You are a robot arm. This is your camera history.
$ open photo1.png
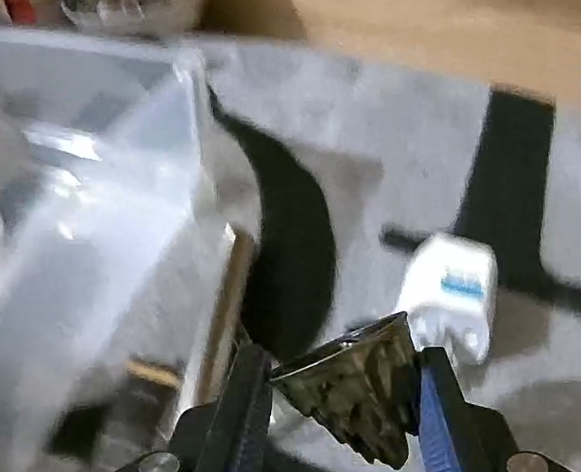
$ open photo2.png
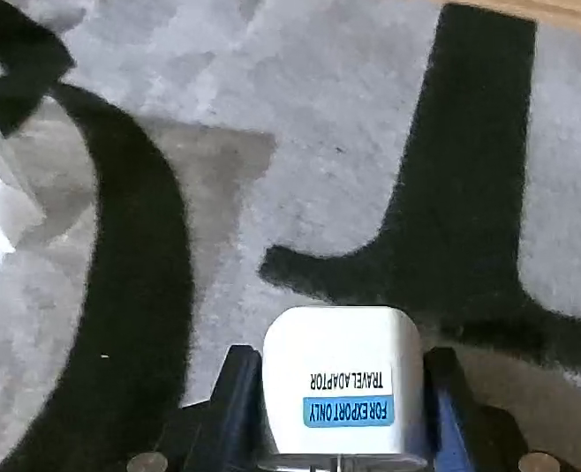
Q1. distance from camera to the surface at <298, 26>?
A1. 21.4 cm

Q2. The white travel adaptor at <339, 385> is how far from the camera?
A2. 9.1 cm

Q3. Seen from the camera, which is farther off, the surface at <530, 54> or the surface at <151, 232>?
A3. the surface at <530, 54>

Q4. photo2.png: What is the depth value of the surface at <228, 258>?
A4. 15.8 cm

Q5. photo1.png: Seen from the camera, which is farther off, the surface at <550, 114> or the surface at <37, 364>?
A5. the surface at <550, 114>

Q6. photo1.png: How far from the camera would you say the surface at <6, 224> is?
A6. 24.8 cm

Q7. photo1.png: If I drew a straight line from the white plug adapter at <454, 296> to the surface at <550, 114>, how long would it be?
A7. 17.6 cm

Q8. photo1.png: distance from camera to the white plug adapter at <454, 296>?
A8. 17.5 cm

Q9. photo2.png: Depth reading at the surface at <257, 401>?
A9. 9.8 cm

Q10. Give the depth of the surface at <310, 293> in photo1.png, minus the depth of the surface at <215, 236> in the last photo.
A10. 6.0 cm

